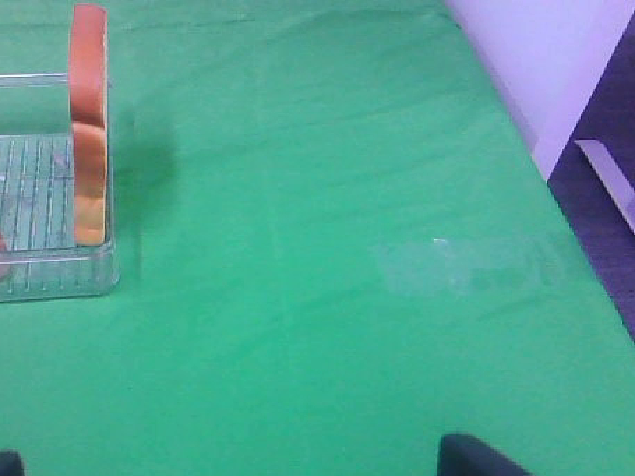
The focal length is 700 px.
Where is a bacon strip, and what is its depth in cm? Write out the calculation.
Position in the image: (80, 84)
Opposite edges: (71, 124), (106, 124)
Apparent size = 106 − 71 = 35 px
Physical size ≈ 2.0 cm
Distance from the camera = focal length × physical size / apparent size = 700 × 2.0 / 35 = 40.0 cm
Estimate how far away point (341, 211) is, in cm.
51.0
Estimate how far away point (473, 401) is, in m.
0.411
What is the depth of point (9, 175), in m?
0.528
